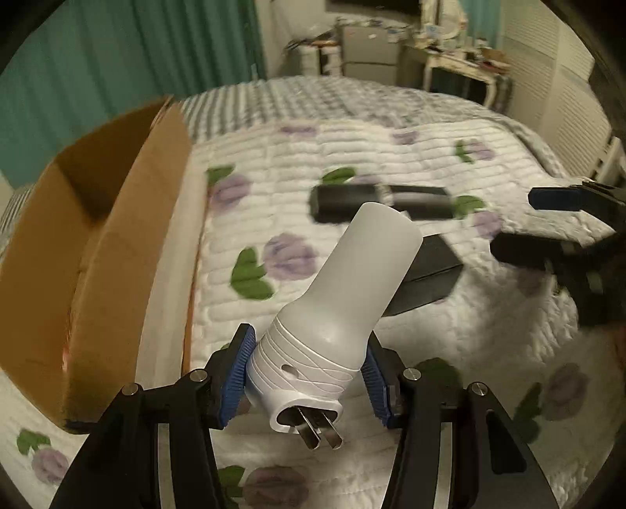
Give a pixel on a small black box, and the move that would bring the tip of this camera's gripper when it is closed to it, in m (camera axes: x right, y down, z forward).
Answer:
(427,270), offset (0.087, -0.033, 0.023)

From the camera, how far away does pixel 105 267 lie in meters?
0.08

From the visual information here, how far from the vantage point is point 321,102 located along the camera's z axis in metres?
0.28

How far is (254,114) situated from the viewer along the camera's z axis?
25.6cm

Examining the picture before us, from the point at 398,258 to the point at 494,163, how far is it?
0.29 meters

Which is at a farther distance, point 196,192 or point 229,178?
point 229,178

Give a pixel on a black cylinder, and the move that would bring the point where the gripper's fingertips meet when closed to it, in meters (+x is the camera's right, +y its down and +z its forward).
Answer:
[342,203], offset (0.036, -0.093, 0.080)

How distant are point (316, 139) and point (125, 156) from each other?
0.20m

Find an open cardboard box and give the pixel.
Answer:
(98, 243)

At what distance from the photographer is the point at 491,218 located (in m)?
0.20

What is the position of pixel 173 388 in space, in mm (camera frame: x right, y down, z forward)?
(-44, 41, 66)

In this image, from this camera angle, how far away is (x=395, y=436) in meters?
0.12

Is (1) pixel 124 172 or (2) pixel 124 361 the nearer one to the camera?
(2) pixel 124 361

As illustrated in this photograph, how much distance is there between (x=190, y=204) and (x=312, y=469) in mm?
205

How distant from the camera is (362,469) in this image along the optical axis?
0.11 metres

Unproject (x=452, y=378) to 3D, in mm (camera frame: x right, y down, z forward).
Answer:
(108, 80, 136)

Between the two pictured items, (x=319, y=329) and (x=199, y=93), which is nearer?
(x=319, y=329)

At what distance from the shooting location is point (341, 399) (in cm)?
13.9

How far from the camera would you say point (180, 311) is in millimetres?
142

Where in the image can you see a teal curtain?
(137, 59)

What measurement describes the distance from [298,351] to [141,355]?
83mm
